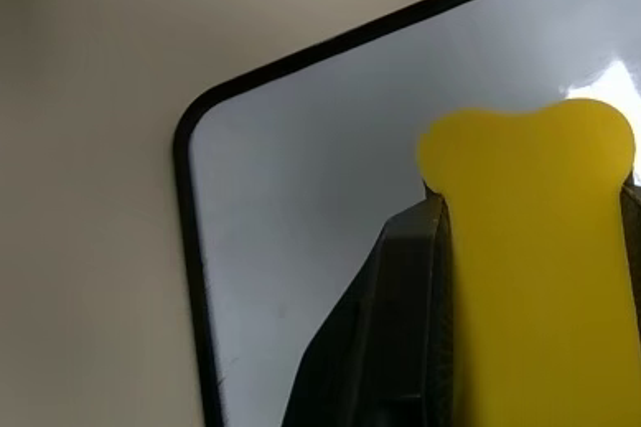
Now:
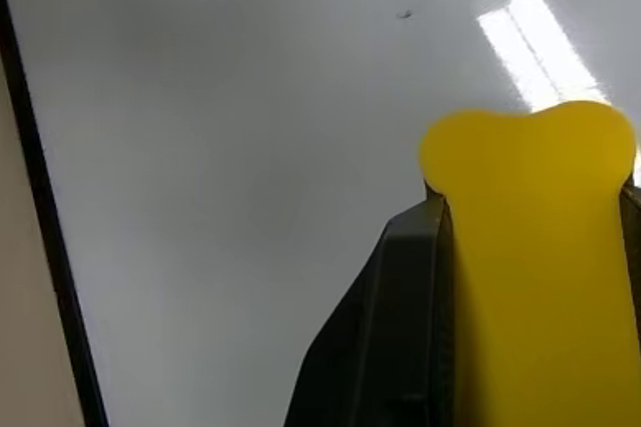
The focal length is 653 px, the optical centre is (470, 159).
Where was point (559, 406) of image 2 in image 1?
moved
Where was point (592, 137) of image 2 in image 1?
moved
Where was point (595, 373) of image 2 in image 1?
moved
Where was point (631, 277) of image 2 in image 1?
on the gripper
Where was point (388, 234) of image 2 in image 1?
on the gripper
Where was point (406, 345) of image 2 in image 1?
on the gripper
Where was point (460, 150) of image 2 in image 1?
moved
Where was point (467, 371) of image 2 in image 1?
moved
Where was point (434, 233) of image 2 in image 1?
on the gripper
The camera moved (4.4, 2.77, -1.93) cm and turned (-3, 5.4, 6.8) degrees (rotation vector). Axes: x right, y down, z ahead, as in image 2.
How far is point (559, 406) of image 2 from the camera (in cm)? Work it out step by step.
Match in image 1: it moved, so can't triangulate
Depth ≈ 8.4 cm
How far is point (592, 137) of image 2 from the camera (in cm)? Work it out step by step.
Match in image 1: it moved, so can't triangulate
Depth ≈ 10.3 cm
